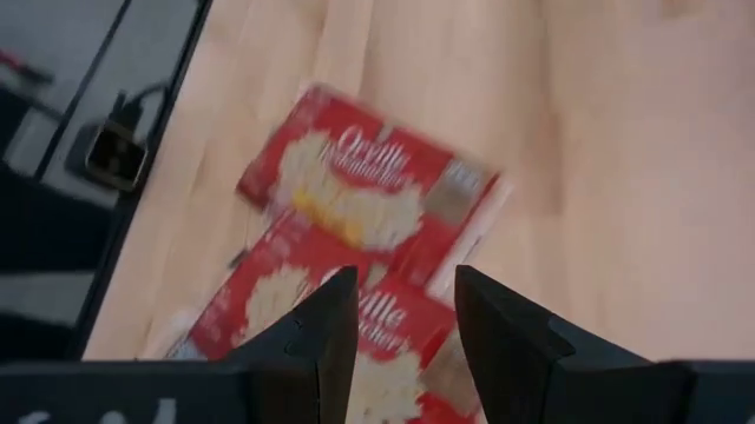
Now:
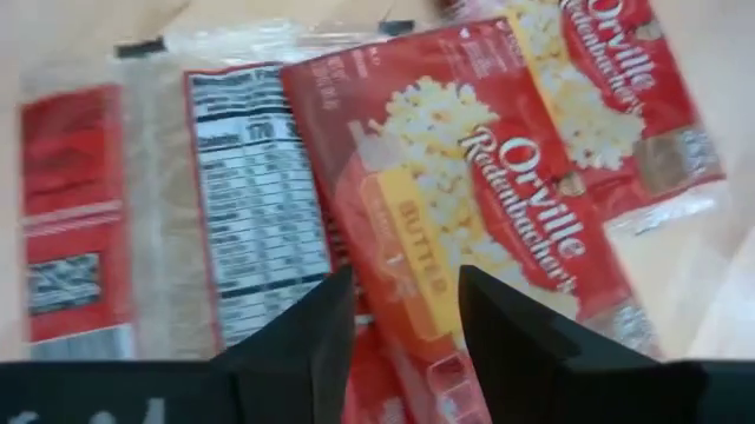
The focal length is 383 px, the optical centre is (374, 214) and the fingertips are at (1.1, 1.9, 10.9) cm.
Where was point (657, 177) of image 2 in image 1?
[453, 210]
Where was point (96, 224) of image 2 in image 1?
out of view
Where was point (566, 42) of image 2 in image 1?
[342, 179]
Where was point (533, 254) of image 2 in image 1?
[371, 341]
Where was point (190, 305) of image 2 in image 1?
out of view
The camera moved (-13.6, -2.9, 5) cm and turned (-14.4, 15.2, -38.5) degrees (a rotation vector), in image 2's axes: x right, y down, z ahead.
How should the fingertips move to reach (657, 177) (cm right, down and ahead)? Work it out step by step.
Match in image 1: (453, 210)
Lens distortion: small
With the camera's turn undone = (453, 210) rotated by (14.4, -15.2, 38.5) degrees = (375, 137)
Parallax in x = 375 - 657 = -282 px
Pixels from centre = 375 - 374 = 1 px
Depth = (focal length * move right - pixels from centre * move ahead) / parallax = (383 * (-13.6) - 1 * 5) / (-282) = (-5208.8 - 5) / (-282) = -5213.8 / (-282) = 18.5 cm
Right of the camera: about 13.9 cm
Down from the camera: about -1.8 cm
Offset = (right, down, depth) - fingertips = (13.9, -1.8, 18.5) - (1.1, 1.9, 10.9) = (12.8, -3.7, 7.6) cm
If I closed now, would that point be between the fingertips? no
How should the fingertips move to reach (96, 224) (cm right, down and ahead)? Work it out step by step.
Match in image 1: out of view, so can't triangulate
Depth by eye: about 12.2 cm
Right of the camera = (x - centre x) * depth / focal length = (96 - 374) * 12.2 / 383 = -8.9 cm
Down from the camera = (y - centre y) * depth / focal length = (224 - 214) * 12.2 / 383 = 0.3 cm
Offset = (right, down, depth) - fingertips = (-8.9, 0.3, 12.2) - (1.1, 1.9, 10.9) = (-10.0, -1.6, 1.3) cm
If I closed now, would that point be between the fingertips? no
